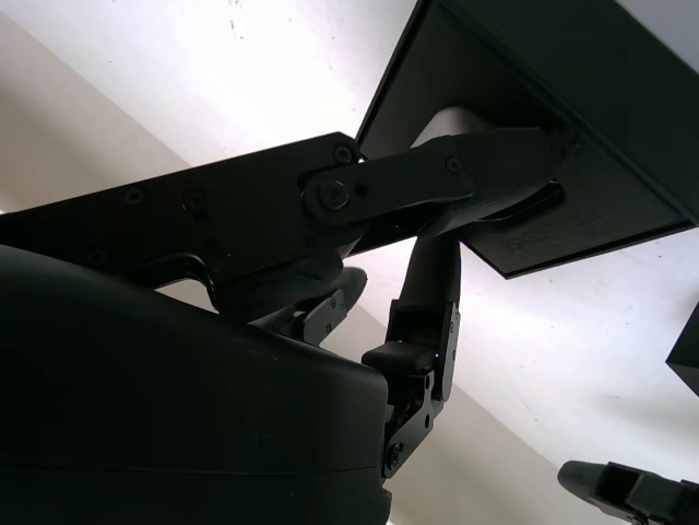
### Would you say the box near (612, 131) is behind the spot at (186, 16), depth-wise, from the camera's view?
No

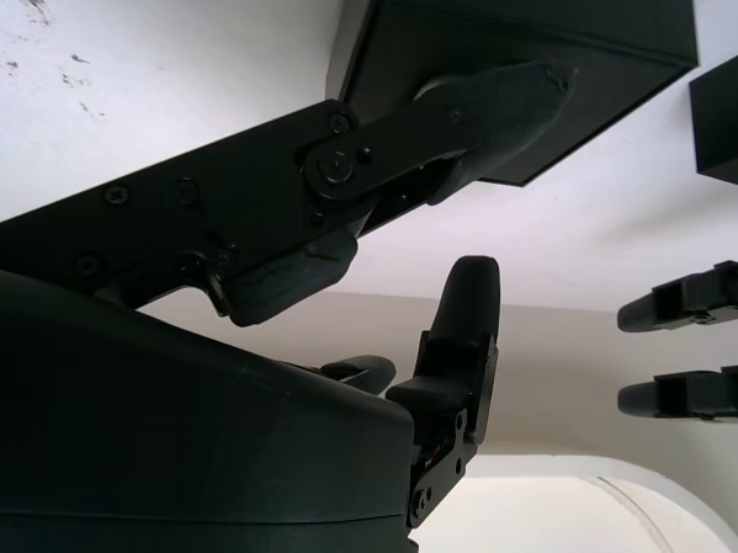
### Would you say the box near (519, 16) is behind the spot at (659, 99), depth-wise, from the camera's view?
No

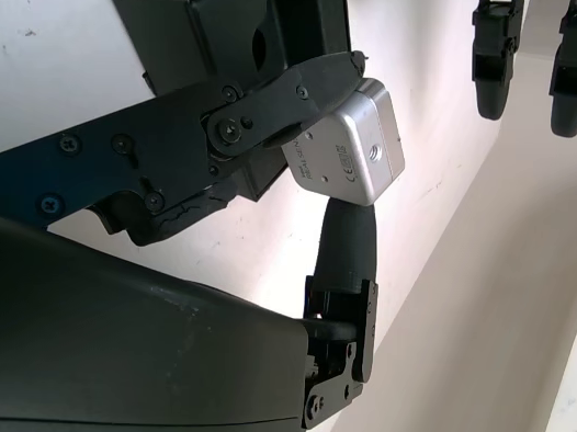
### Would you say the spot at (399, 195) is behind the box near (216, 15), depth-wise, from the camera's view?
Yes

